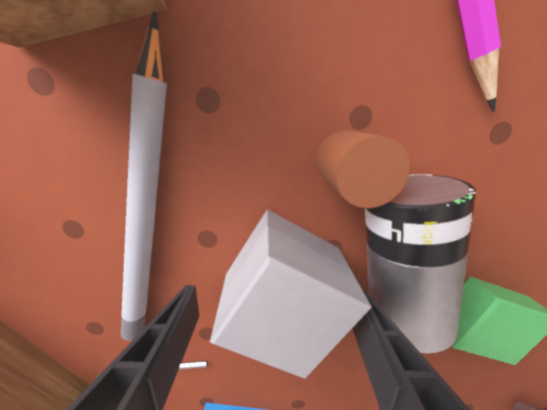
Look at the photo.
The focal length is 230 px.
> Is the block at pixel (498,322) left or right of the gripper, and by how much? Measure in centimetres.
Approximately 10.1 cm to the right.
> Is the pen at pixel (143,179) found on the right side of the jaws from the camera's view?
no
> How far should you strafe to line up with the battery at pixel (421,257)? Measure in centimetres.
4.7 cm to the right, approximately.
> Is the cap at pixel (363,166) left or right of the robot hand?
From what I can see, right.
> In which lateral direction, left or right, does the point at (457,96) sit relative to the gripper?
It's right for the point at (457,96).
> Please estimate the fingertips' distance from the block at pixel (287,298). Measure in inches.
About 1.2 in.
